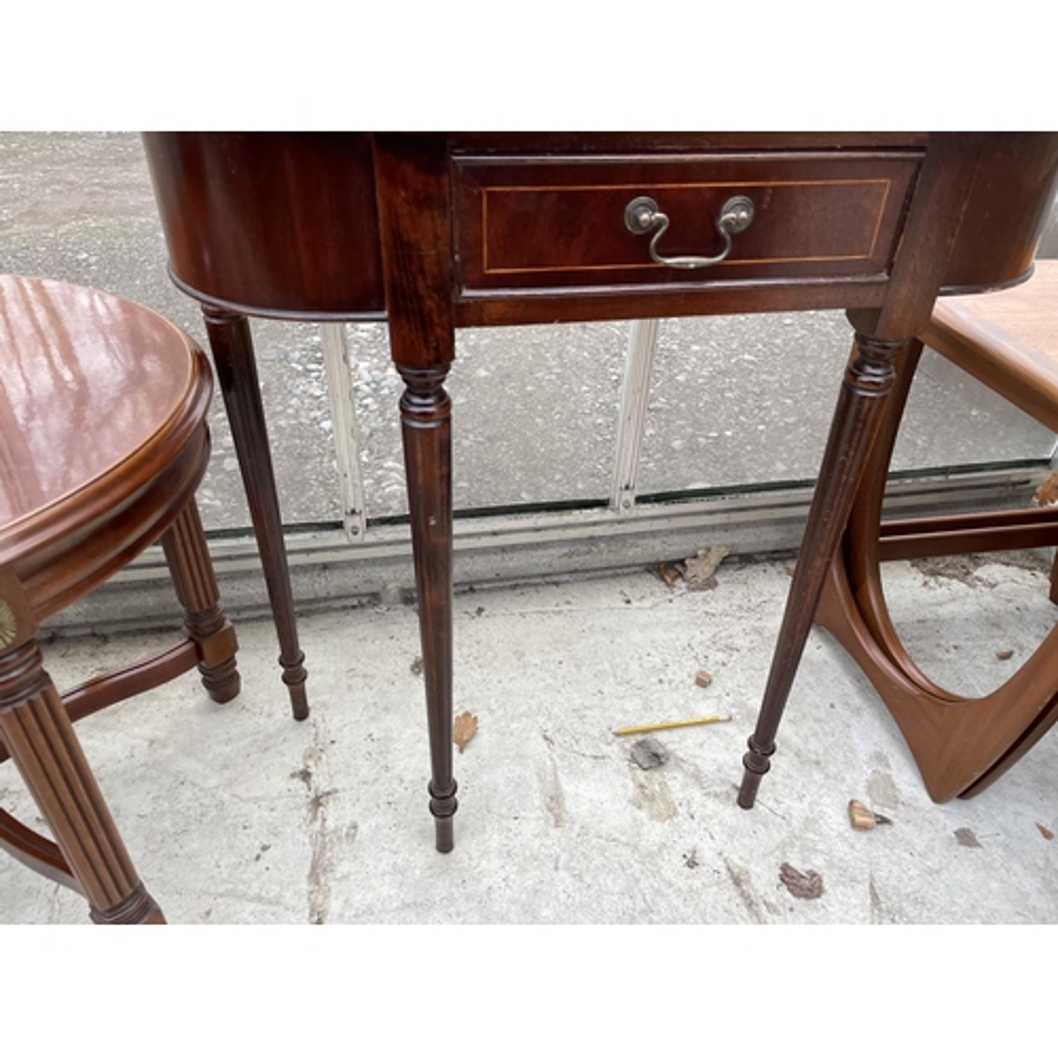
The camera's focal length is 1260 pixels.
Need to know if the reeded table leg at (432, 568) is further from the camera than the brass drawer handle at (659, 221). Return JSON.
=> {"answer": true}
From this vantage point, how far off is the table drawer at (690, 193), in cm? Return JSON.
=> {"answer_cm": 105.8}
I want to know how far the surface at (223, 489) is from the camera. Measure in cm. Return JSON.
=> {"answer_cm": 178.8}
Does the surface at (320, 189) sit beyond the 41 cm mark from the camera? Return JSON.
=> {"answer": true}
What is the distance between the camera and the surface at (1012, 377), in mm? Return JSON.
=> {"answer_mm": 1442}
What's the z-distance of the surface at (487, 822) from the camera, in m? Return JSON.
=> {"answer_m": 1.553}
